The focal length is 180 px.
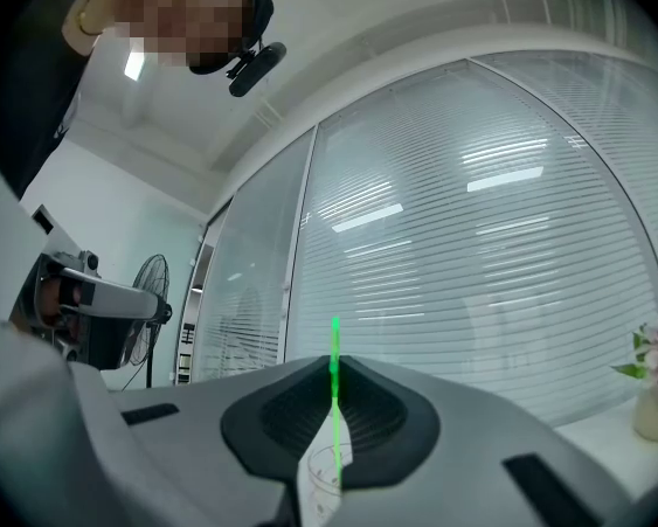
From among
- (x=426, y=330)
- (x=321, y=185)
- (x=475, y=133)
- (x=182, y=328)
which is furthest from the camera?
(x=182, y=328)

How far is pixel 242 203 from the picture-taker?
1.302 meters

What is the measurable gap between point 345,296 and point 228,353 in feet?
2.284

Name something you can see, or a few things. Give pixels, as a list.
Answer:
- stick [334, 352]

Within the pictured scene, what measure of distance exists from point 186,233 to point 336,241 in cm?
221.8

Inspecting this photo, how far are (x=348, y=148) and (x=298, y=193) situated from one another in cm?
31.9

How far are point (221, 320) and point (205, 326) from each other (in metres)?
0.281

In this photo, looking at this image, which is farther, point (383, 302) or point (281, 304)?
point (281, 304)

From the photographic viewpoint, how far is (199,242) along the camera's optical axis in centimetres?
195.4

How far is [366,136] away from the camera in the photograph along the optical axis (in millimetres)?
714

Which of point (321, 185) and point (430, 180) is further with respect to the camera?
point (321, 185)

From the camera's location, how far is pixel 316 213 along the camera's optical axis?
705 millimetres

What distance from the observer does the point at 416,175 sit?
0.484 meters

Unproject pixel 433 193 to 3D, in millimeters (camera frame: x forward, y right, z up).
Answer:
(433, 287, 198)

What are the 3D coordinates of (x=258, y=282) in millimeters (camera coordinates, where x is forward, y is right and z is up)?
(767, -318, -83)

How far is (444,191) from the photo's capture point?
41.4cm

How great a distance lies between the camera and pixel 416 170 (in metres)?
0.491

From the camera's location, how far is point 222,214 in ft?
6.144
